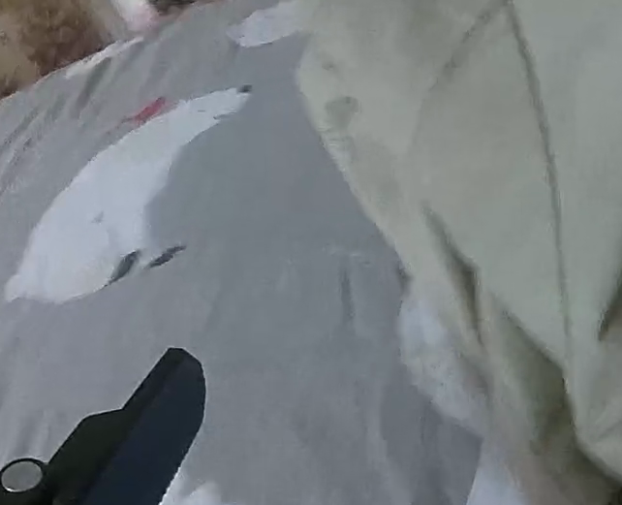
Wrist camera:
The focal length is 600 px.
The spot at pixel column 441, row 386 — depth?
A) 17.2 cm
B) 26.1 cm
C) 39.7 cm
A
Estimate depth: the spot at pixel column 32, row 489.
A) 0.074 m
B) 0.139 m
A
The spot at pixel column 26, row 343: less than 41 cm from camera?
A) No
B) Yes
B
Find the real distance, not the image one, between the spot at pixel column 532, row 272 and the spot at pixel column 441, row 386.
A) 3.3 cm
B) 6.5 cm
B
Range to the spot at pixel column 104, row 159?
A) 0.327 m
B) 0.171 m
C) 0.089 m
A
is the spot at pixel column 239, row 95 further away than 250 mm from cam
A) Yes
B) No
A
